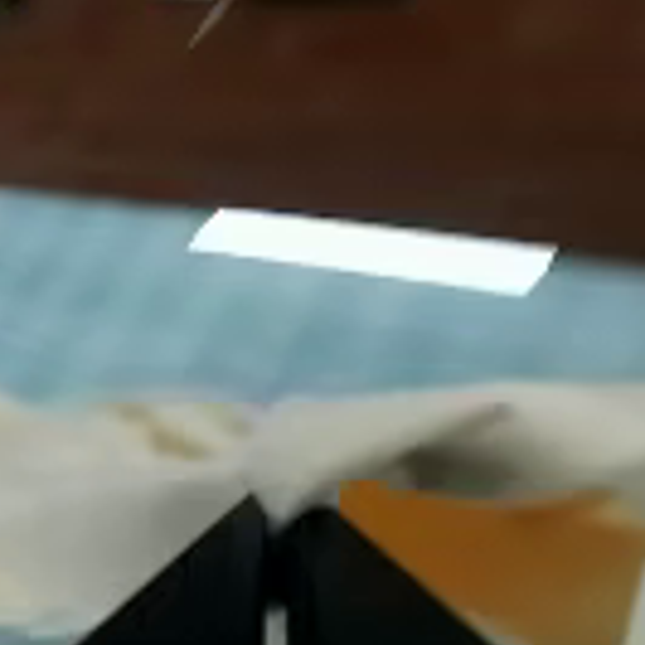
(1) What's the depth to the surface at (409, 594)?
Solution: 151 millimetres.
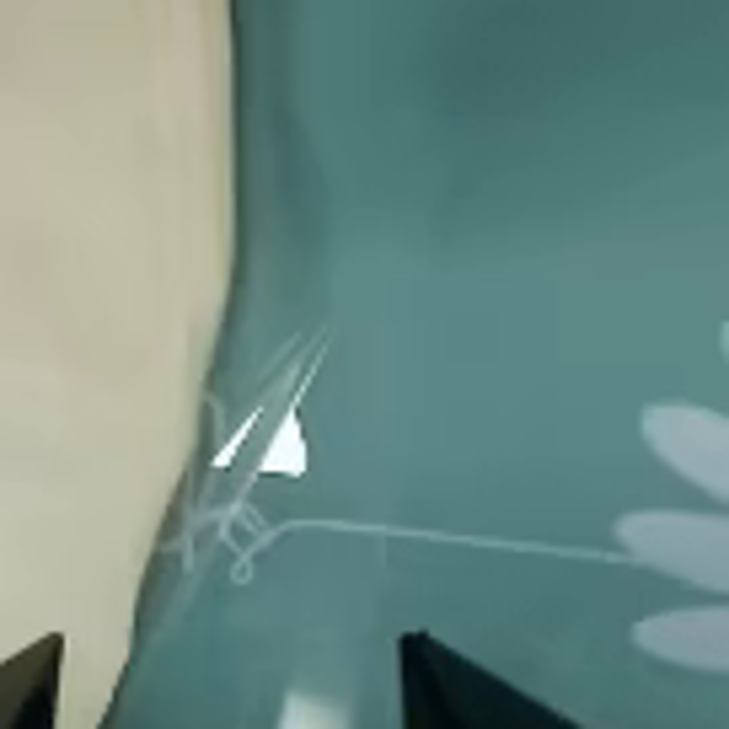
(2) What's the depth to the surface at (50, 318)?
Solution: 234 millimetres.
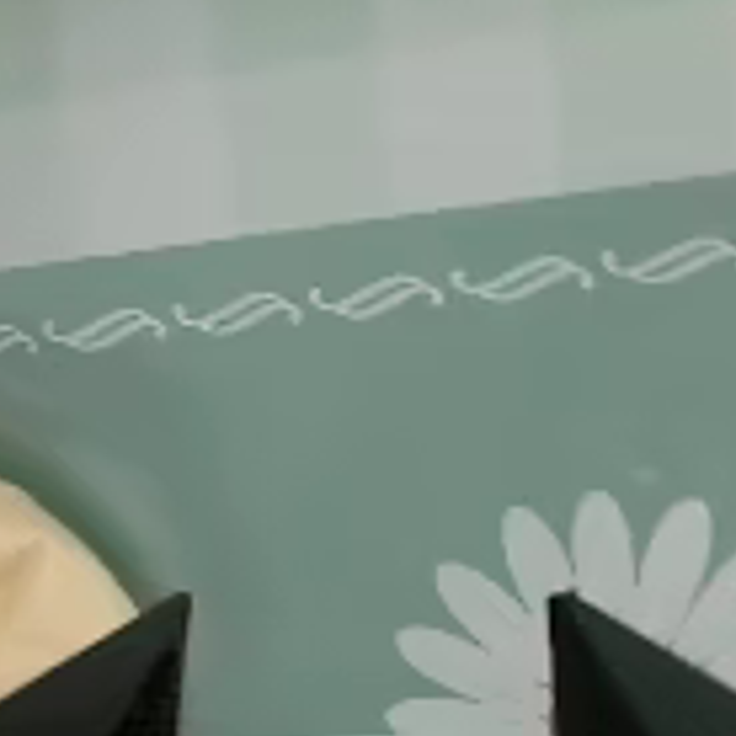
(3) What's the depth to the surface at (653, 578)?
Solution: 308 millimetres.
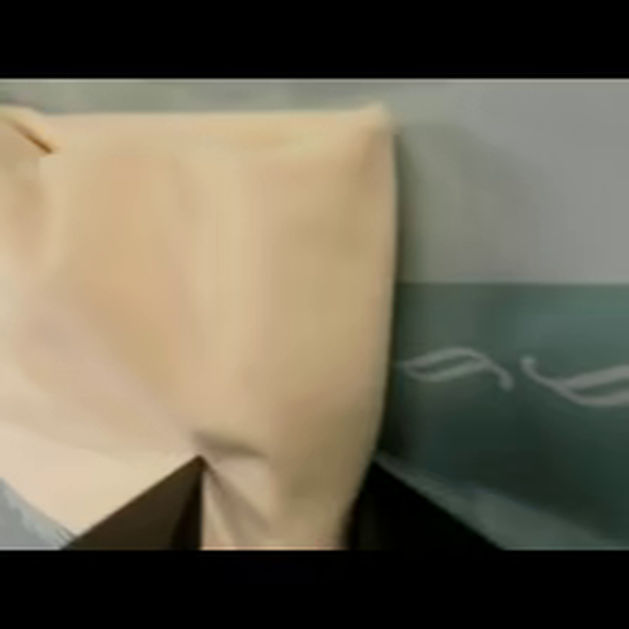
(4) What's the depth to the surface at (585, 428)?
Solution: 129 millimetres.
